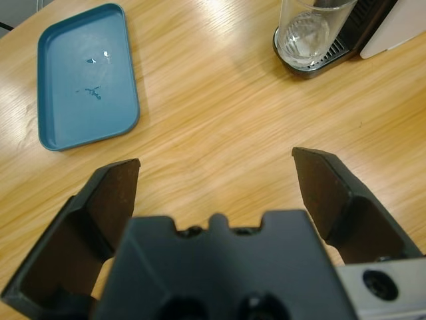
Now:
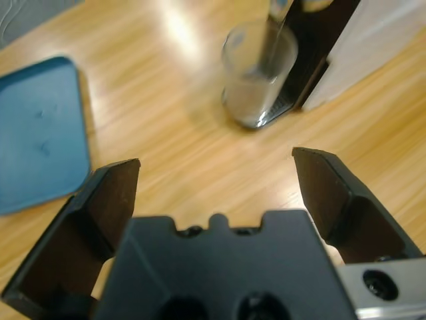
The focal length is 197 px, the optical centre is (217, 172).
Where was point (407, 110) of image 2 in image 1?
out of view
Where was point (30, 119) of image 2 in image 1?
[84, 64]
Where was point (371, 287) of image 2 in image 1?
on the gripper
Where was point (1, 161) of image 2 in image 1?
[57, 103]
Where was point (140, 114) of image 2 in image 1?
[186, 61]
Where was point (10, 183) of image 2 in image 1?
[67, 123]
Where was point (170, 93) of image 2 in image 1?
[216, 39]
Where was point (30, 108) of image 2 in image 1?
[83, 54]
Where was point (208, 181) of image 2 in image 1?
[251, 129]
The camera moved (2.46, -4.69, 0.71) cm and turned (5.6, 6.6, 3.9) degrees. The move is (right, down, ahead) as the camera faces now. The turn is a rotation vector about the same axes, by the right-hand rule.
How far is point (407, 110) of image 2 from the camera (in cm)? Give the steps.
In image 1: out of view, so can't triangulate
Estimated depth ≈ 29.1 cm
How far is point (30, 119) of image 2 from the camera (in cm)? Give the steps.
In image 1: (84, 64)
Lens distortion: small
Without the rotation = (84, 64) rotated by (-5.6, -6.6, -3.9) degrees = (49, 90)
Disparity in y = 90 - 119 = -29 px
Pixels from centre = 90 - 172 = -82 px
Depth = (focal length · move down - pixels from centre · move ahead) / disparity = (197 · (-4.69) - (-82) · 0.71) / (-29) = (-923.93 - (-58.22)) / (-29) = -865.71 / (-29) = 29.9 cm
